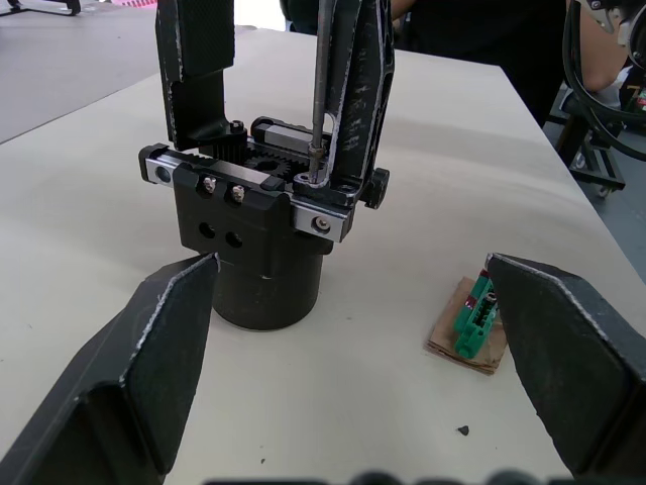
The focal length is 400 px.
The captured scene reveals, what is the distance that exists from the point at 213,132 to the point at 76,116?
0.232 meters

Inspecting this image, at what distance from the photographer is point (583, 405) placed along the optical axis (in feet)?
0.212

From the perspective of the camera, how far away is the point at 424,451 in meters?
0.123

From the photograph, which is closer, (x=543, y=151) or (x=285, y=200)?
(x=285, y=200)

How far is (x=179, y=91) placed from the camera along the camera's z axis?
12.2 cm

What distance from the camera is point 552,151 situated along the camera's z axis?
33.8 cm

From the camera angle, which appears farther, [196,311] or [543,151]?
[543,151]

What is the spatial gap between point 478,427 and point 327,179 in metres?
0.095

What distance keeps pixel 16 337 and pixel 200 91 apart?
0.363 feet

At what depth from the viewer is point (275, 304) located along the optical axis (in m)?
0.148

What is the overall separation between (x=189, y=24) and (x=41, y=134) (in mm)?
234

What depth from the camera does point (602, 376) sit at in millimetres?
62

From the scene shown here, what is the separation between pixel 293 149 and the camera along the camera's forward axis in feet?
0.485

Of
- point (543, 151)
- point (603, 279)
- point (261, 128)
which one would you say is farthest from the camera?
point (543, 151)

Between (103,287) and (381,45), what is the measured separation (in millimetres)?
144

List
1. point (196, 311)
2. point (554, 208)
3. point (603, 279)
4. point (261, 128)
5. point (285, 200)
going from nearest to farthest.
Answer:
1. point (196, 311)
2. point (285, 200)
3. point (261, 128)
4. point (603, 279)
5. point (554, 208)

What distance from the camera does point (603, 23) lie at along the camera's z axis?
0.803 feet

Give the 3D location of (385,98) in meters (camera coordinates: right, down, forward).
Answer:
(0.017, -0.038, 0.106)

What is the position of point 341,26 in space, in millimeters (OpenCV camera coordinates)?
(5, -52, 97)

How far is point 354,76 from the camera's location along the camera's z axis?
10.3 cm

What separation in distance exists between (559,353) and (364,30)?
82 mm

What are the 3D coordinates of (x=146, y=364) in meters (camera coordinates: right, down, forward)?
(-0.027, 0.019, 0.063)
